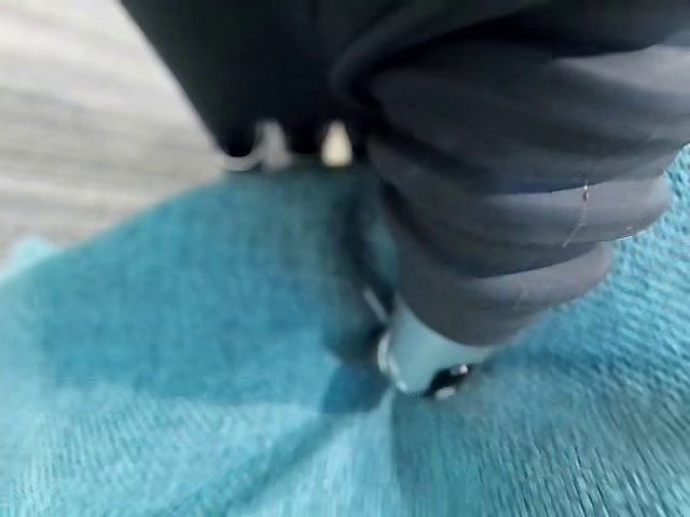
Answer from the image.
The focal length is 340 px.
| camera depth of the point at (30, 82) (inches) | 13.3 |
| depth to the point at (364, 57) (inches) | 2.4 |
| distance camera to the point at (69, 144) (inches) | 13.5 |
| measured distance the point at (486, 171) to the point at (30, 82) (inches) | 18.9 |
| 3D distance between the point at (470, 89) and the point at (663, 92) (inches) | 1.0 |
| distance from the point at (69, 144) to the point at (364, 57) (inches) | 16.4 |
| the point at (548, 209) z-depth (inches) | 2.4 |
